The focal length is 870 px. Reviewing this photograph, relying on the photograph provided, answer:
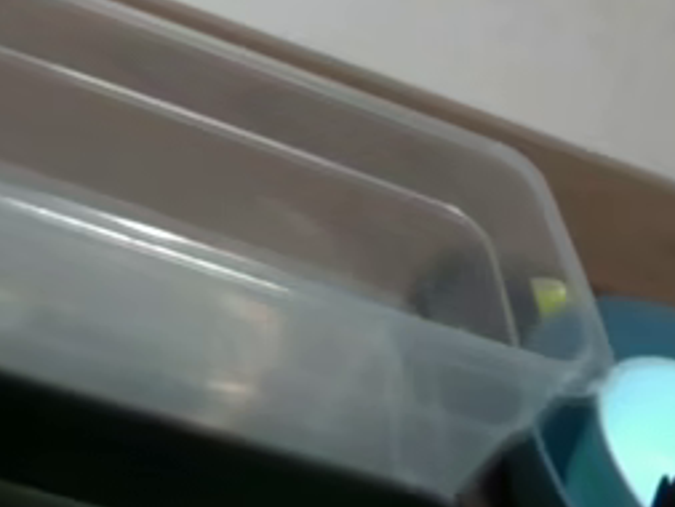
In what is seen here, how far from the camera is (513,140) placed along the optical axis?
2.109 feet

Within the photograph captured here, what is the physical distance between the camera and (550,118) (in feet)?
2.192

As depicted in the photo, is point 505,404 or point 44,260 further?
point 505,404

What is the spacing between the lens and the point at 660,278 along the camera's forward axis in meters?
0.569

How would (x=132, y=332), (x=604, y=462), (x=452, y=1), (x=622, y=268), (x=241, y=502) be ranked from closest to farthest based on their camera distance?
(x=132, y=332) < (x=241, y=502) < (x=604, y=462) < (x=622, y=268) < (x=452, y=1)

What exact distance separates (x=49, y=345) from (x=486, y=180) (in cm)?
18.6

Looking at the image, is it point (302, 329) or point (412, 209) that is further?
point (412, 209)

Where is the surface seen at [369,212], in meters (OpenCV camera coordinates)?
(0.013, -0.018, 0.373)

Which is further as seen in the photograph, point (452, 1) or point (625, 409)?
point (452, 1)

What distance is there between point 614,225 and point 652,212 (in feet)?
0.185

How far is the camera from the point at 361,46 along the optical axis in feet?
2.042

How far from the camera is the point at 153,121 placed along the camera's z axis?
34.5cm

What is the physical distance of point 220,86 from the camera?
33.4 centimetres

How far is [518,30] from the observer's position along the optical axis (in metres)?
0.622

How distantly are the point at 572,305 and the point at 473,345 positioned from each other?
55 millimetres

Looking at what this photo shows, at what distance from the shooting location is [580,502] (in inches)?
12.99

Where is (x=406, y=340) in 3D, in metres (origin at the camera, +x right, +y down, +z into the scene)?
(0.018, 0.024, 0.243)

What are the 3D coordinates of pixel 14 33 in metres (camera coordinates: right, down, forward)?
(-0.124, -0.085, 0.320)

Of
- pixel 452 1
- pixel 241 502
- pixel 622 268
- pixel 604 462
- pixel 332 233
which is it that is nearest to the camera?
pixel 241 502

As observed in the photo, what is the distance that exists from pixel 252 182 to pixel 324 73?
26.1 cm

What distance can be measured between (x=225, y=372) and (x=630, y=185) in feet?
1.598

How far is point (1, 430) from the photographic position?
0.841 ft

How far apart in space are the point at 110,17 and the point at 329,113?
3.63 inches
